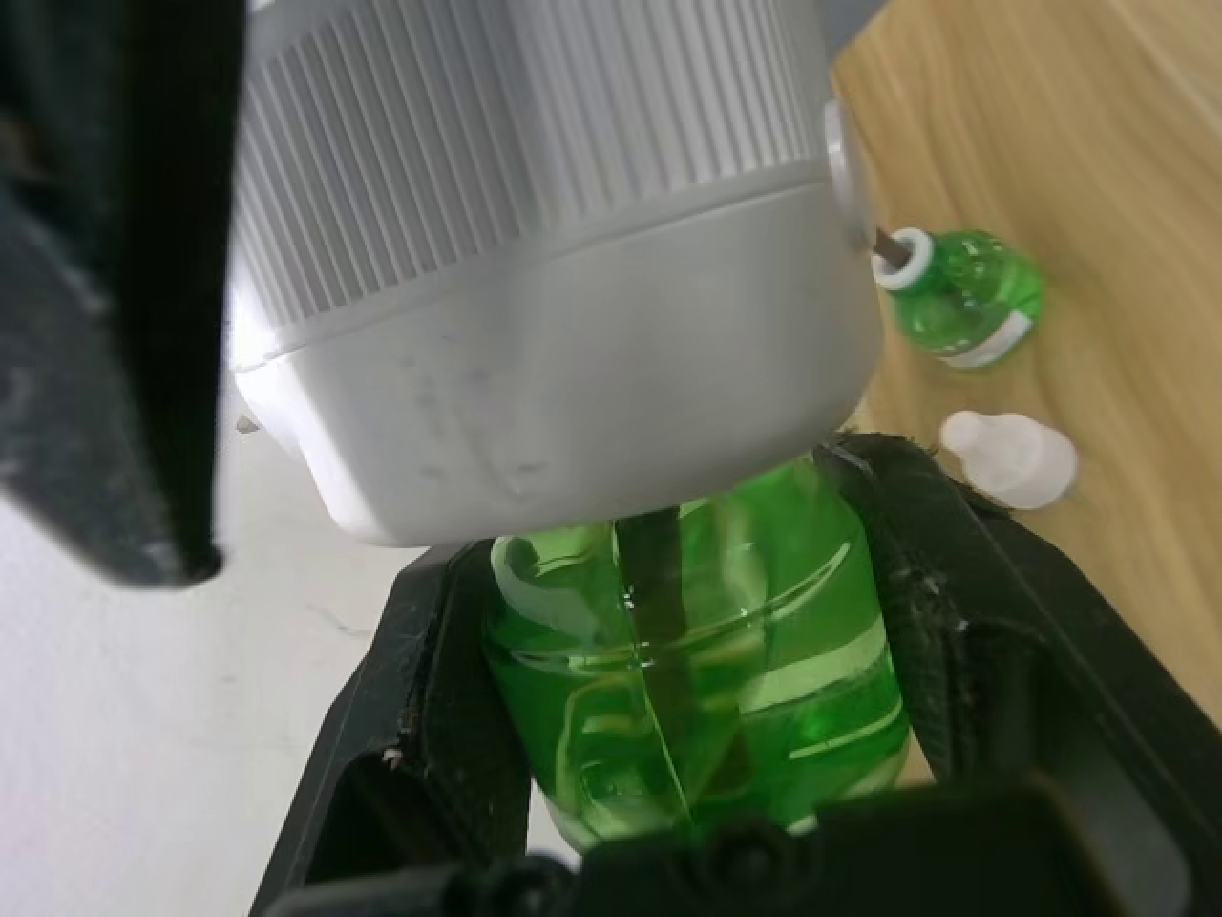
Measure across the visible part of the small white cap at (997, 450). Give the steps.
Physical size ≈ 5.0 cm
Edges: (943, 424), (1068, 486)
Size in the image = sqrt((1068 - 943)^2 + (486 - 424)^2) = 140 px
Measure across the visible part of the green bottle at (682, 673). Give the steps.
Physical size ≈ 3.7 cm
Edges: (514, 719), (881, 621)
Size in the image = sqrt((881 - 514)^2 + (719 - 621)^2) = 380 px
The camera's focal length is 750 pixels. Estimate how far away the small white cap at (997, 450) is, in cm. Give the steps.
Distance from the camera = focal length * physical size / size in the image = 750 * 5.0 / 140 = 26.8 cm
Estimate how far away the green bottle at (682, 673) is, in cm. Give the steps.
Distance from the camera = focal length * physical size / size in the image = 750 * 3.7 / 380 = 7.3 cm
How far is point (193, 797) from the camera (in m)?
0.231
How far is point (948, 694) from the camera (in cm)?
6.4
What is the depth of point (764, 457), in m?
0.061
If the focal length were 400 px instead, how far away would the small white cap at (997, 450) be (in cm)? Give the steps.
Distance from the camera = focal length * physical size / size in the image = 400 * 5.0 / 140 = 14.3 cm
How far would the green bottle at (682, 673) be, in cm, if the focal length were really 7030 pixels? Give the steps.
Distance from the camera = focal length * physical size / size in the image = 7030 * 3.7 / 380 = 68.5 cm
